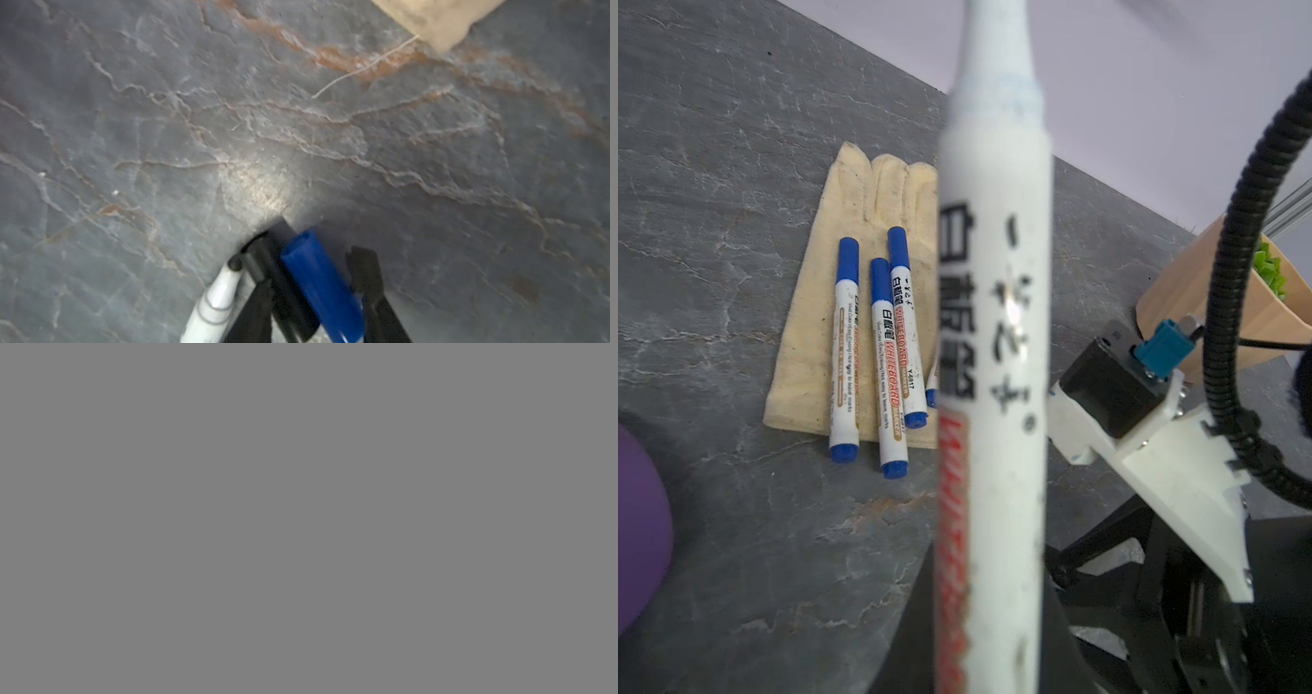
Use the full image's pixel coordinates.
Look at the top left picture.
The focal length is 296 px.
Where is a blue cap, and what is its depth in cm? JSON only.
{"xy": [320, 290], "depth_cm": 9.4}
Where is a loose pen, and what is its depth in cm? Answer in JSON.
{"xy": [209, 313], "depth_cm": 10.2}
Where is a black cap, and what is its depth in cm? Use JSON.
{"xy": [284, 294], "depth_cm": 9.6}
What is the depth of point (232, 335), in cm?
7.0
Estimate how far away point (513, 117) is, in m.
0.088
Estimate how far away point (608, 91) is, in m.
0.083
